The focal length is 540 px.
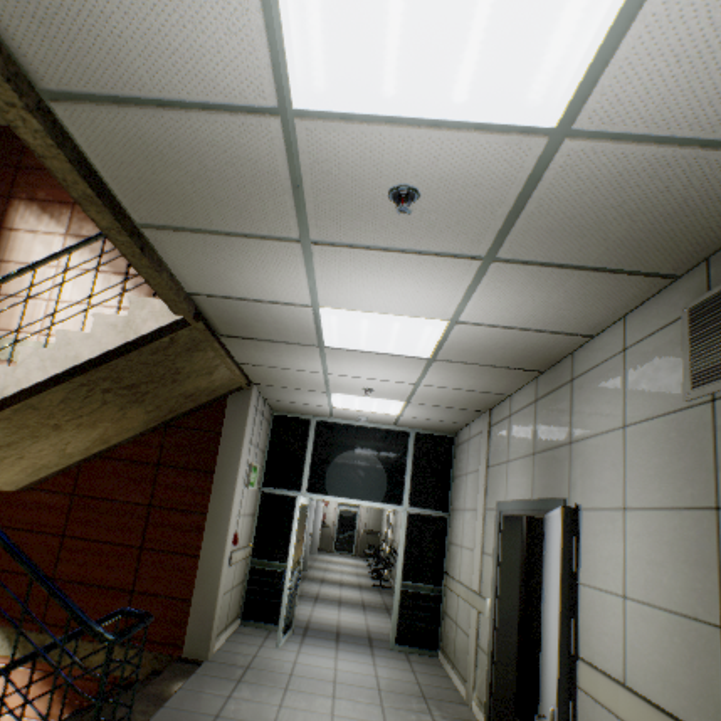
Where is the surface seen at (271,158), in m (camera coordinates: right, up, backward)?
(-0.39, 0.87, -2.31)

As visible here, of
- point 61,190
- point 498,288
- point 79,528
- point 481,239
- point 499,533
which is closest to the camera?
point 481,239

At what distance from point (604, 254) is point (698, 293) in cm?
50

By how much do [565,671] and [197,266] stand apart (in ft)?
10.1

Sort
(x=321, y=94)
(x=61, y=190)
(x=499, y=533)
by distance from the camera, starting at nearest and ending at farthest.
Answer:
(x=321, y=94)
(x=499, y=533)
(x=61, y=190)

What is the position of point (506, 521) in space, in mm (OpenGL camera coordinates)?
(1475, -1673, -5671)

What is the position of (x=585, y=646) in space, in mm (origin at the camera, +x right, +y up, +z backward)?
(1411, -1822, -3524)

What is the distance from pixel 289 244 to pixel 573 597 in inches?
92.7

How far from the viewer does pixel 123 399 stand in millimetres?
5204

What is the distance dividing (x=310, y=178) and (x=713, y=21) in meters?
1.46

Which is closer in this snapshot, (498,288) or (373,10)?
(373,10)

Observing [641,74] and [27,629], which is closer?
[641,74]

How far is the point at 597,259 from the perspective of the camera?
290 cm

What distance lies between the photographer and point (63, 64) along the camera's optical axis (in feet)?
6.17

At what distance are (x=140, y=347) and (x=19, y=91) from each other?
2.64 metres

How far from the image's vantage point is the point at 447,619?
7.64m

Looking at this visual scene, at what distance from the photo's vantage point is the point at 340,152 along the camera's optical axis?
2.23 m

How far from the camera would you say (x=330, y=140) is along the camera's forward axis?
7.11ft

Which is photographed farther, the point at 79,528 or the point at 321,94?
the point at 79,528

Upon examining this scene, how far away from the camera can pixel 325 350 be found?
503 centimetres

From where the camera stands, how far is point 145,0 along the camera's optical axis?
1.61m

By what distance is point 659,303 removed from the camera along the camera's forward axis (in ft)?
10.5

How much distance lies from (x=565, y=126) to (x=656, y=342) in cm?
165
